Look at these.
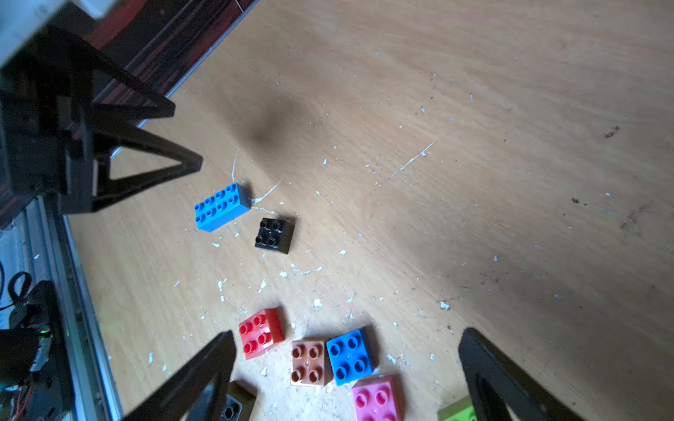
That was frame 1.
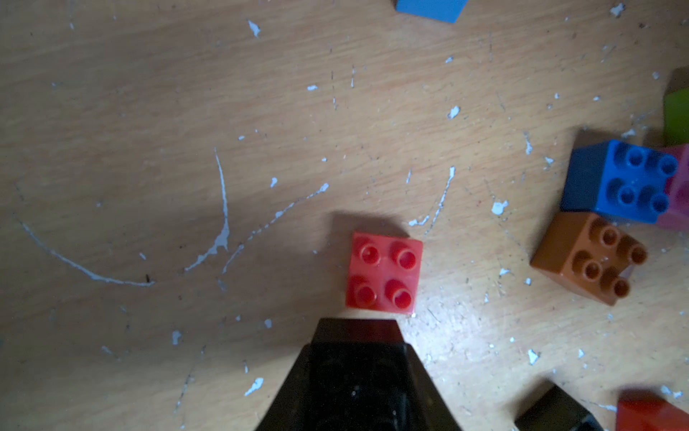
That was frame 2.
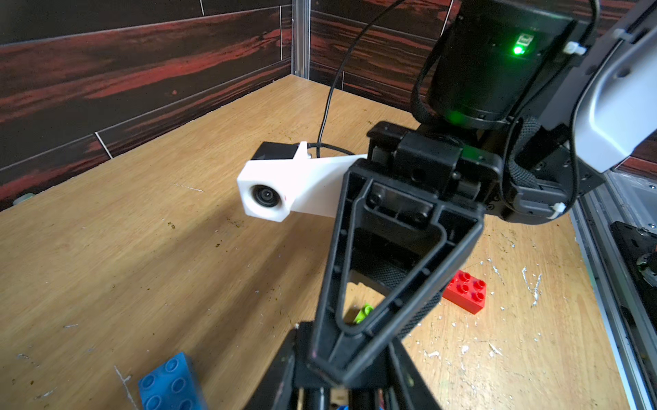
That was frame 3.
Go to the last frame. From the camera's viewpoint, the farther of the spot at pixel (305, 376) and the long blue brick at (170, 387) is the long blue brick at (170, 387).
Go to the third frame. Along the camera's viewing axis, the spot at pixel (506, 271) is 0.30 m out.
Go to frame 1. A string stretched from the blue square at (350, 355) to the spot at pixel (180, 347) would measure 0.21 m.
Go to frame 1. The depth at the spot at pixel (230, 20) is 0.52 m.
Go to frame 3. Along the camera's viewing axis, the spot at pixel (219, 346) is 0.21 m out.
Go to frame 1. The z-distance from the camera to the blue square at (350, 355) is 0.19 m.
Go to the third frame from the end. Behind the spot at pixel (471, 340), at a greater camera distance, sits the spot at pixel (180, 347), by 0.17 m.
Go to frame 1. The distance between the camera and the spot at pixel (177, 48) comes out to 0.48 m.
